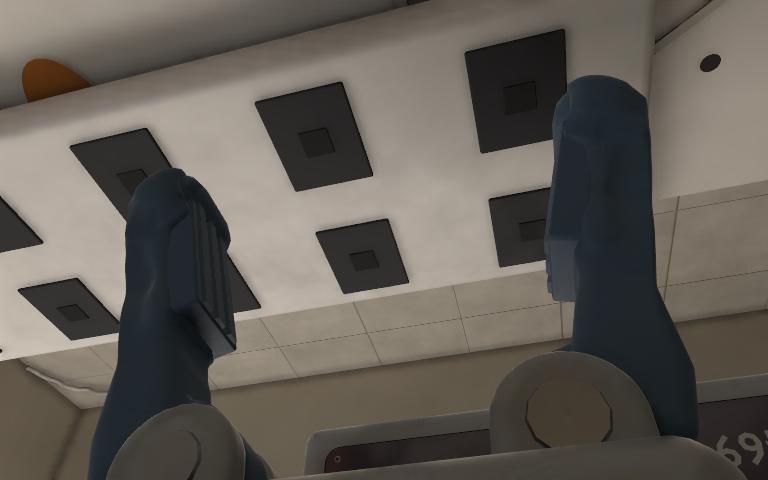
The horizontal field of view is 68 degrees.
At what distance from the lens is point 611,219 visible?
8.4 cm

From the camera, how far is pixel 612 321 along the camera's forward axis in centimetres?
7.3

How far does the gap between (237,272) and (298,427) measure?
5.028ft

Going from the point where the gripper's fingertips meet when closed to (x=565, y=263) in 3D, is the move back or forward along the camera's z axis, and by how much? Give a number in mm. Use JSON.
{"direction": "back", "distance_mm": 34}

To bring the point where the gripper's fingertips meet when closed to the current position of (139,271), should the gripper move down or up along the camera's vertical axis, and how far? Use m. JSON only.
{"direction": "down", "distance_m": 0.022}

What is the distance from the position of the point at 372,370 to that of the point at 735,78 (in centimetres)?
171.5

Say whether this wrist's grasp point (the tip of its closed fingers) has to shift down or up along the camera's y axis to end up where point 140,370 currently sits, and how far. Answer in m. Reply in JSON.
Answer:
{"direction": "down", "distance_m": 0.036}

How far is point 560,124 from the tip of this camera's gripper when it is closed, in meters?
0.04

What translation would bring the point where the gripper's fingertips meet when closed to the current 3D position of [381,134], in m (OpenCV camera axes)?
(-0.001, -0.068, 0.328)

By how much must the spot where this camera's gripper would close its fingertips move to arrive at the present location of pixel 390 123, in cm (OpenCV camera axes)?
(0.7, -7.5, 32.1)

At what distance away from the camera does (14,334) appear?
2.073 feet

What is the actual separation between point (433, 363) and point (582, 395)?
1984mm

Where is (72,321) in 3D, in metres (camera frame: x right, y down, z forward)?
(-0.334, 0.087, 0.606)

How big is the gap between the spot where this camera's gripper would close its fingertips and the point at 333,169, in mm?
351

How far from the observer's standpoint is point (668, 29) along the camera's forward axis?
1.450ft

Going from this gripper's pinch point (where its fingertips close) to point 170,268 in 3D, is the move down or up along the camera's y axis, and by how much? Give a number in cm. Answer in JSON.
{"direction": "down", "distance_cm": 2.1}

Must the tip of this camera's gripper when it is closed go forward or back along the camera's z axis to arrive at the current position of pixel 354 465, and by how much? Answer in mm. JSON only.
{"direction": "forward", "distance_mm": 197}

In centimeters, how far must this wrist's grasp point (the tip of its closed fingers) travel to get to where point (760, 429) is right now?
26.8

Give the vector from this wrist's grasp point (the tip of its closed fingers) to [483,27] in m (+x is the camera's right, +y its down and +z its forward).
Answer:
(0.070, -0.130, 0.267)

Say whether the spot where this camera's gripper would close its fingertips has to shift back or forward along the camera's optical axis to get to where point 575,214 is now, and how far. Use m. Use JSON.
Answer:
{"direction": "back", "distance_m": 0.036}
